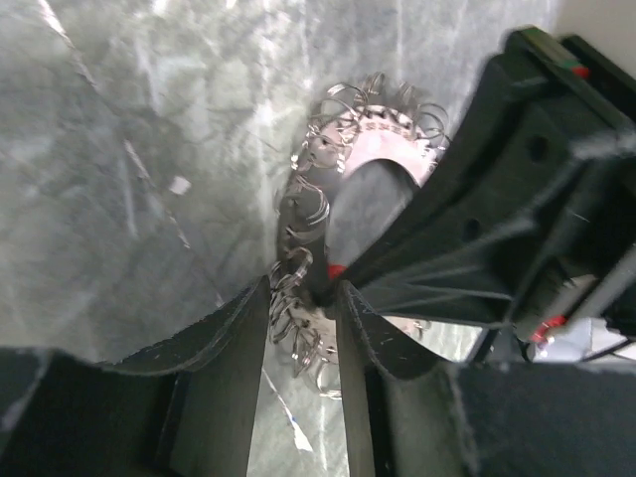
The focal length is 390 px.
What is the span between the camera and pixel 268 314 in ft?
0.526

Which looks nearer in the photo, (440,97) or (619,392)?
(619,392)

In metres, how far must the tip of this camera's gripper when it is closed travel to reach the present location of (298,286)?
0.024

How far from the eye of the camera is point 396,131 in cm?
21.0

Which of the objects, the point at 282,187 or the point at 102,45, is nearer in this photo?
the point at 102,45

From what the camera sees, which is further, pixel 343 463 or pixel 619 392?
pixel 343 463

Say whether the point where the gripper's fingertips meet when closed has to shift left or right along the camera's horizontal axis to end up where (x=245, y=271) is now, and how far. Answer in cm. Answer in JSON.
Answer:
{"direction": "left", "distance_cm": 2.3}

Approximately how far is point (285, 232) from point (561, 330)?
0.117 m

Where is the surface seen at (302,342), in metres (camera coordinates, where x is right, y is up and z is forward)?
(-0.007, -0.047, 0.182)

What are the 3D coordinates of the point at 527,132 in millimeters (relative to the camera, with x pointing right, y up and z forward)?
(58, 30, 106)

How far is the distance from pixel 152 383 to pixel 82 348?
0.283 ft

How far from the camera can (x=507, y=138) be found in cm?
11.9

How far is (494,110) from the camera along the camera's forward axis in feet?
0.385

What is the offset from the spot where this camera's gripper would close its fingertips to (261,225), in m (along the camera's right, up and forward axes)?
(-0.017, 0.024, 0.011)

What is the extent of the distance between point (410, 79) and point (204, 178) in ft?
0.485

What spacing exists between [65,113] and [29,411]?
100 millimetres

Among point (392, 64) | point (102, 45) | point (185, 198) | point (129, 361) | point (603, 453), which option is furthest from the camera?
point (392, 64)

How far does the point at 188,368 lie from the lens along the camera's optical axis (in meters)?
0.066

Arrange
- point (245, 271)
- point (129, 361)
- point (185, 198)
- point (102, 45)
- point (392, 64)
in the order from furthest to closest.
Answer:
point (392, 64)
point (245, 271)
point (185, 198)
point (102, 45)
point (129, 361)

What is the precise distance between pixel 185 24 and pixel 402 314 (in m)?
0.139

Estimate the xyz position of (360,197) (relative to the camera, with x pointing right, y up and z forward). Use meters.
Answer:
(0.023, 0.023, 0.205)

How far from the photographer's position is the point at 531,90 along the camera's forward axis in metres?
0.110

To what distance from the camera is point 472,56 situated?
28.0cm

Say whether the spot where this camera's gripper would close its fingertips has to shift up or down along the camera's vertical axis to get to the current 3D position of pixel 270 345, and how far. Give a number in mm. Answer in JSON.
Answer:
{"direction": "down", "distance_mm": 28}

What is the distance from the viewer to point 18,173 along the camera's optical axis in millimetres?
101

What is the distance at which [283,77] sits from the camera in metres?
0.160

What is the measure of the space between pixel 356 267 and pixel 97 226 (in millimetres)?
97
